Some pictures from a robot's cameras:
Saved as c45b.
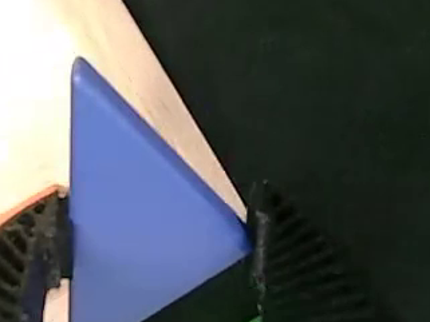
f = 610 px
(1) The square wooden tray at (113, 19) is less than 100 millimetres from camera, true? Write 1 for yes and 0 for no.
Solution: 0
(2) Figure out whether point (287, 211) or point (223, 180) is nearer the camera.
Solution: Point (287, 211) is in front.
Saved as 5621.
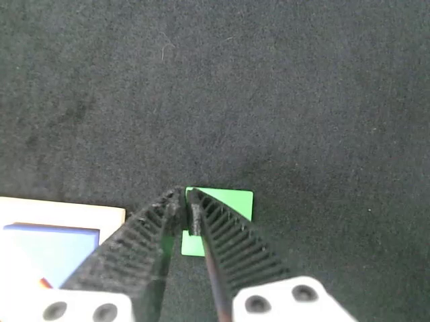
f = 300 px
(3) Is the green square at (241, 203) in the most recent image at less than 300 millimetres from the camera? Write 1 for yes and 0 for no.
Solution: 1
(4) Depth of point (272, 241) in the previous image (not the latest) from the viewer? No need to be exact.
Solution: 117 millimetres from the camera.
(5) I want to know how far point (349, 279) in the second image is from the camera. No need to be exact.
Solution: 174 millimetres.
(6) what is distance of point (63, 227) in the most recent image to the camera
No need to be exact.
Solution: It's roughly 161 millimetres from the lens.
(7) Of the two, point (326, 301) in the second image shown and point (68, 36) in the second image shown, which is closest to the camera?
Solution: Point (326, 301) in the second image shown is nearer the lens.
